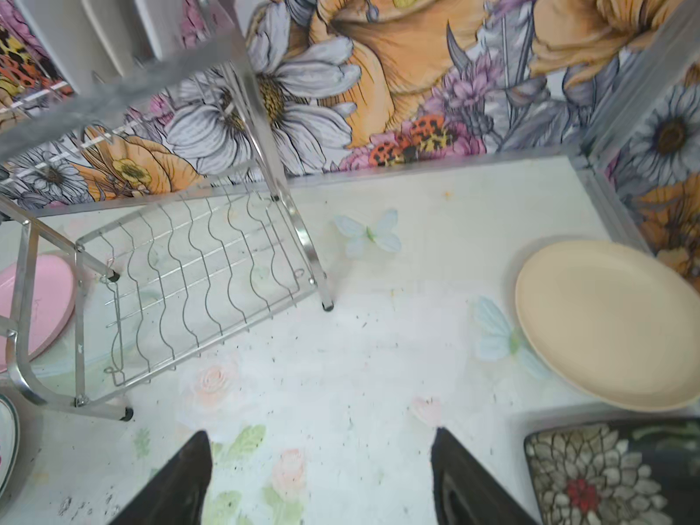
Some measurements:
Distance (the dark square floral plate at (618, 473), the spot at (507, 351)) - 14 cm
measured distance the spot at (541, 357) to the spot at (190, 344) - 46 cm
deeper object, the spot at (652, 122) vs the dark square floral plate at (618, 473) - the spot at (652, 122)
